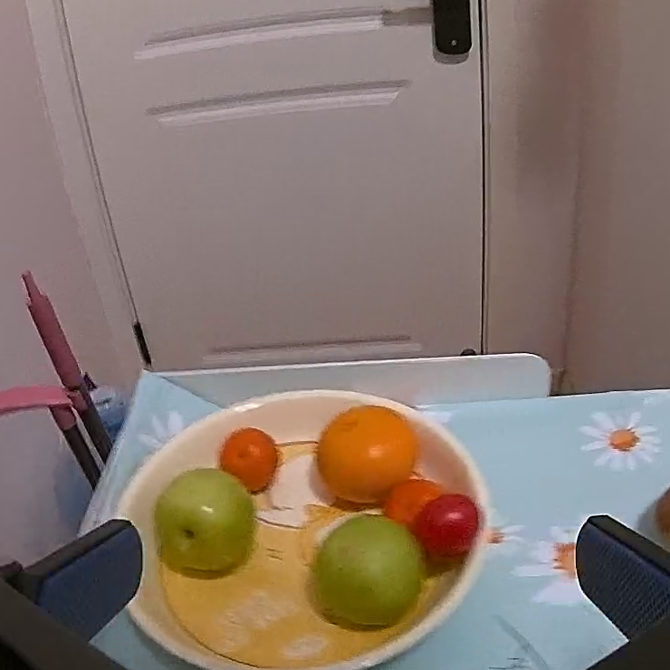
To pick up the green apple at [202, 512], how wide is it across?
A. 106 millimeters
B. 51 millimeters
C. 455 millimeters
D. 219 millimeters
B
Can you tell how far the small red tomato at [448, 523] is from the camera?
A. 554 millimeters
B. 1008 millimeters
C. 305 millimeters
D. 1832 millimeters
C
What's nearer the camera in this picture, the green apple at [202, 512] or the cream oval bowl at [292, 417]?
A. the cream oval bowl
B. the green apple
B
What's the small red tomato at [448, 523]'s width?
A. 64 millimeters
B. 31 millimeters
B
